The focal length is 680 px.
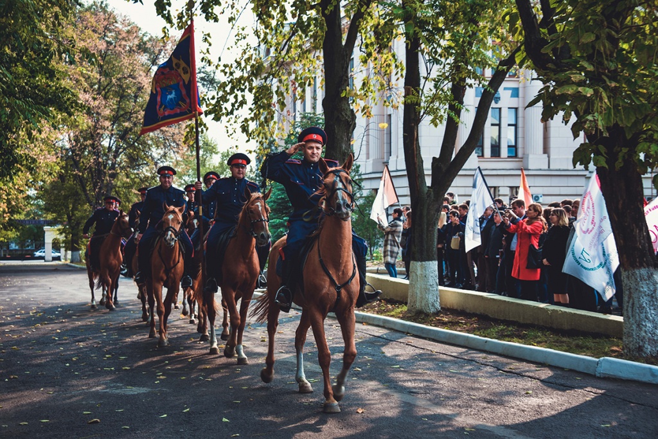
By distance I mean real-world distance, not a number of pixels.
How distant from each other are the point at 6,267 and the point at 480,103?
49180 millimetres

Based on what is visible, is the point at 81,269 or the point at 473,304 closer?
the point at 473,304

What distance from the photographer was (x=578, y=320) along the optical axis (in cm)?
1041

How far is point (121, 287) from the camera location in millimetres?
23969

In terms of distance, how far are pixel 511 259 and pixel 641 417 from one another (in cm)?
835

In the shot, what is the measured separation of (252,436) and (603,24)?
239 inches

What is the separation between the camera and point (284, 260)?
742 cm

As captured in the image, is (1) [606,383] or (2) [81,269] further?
(2) [81,269]

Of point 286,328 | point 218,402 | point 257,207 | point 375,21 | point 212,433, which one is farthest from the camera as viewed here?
point 375,21

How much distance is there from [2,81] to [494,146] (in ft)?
107

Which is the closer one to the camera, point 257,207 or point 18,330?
point 257,207

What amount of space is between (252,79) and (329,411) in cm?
947

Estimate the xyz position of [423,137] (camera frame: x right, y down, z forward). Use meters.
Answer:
(5.26, -4.56, 38.19)

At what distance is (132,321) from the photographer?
1400cm

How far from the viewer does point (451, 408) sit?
271 inches

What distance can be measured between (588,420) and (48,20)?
14.3m

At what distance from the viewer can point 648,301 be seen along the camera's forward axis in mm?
8977

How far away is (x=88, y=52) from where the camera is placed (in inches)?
610

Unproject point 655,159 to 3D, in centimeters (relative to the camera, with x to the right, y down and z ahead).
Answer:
(399, -74, 835)

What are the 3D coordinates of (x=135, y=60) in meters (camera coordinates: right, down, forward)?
(-12.43, -10.22, 43.84)

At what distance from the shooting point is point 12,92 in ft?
38.9

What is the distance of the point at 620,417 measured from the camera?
655 cm

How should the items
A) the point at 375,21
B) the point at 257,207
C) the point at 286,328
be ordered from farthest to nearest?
the point at 375,21 → the point at 286,328 → the point at 257,207
